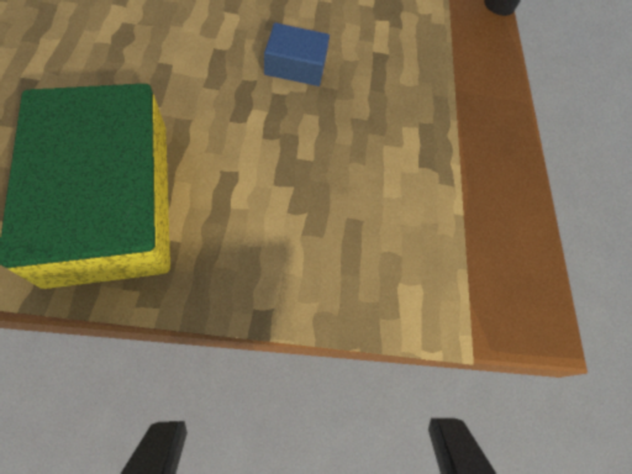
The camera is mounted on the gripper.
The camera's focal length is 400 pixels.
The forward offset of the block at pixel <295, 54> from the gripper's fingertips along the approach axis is 229 mm.
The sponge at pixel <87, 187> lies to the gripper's left.
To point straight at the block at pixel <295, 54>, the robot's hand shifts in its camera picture up.
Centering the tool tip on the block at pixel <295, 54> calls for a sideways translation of 7 mm to the left.
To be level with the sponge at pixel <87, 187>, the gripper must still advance 116 mm.
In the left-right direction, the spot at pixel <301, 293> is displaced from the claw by 4 mm to the left.
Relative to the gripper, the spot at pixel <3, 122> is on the left.
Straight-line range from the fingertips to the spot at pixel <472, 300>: 157 mm.
